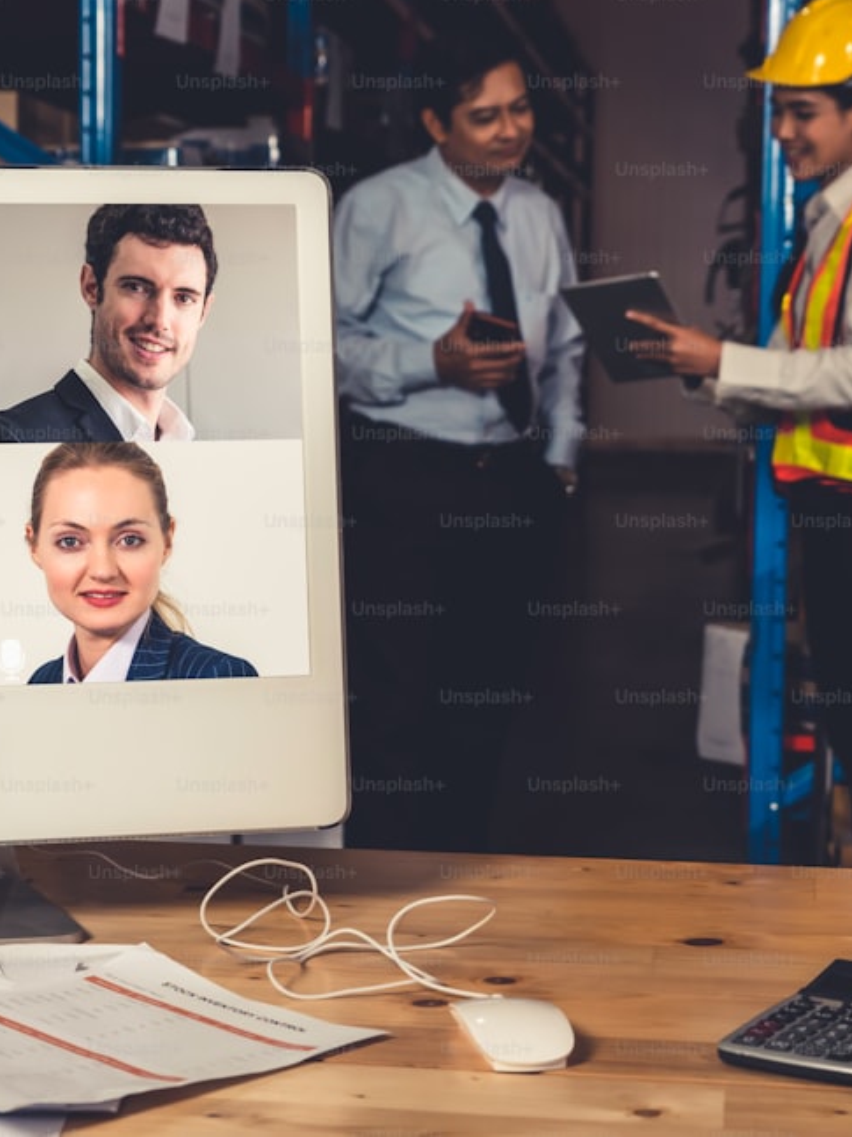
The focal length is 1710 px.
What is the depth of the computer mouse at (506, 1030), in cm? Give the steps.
Edges: (463, 1032), (575, 1032)
True span ≈ 6.4 cm
Span in the image = 575 - 463 = 112 px
Distance from the camera = focal length · true span / span in the image = 1710 · 6.4 / 112 = 97.7 cm
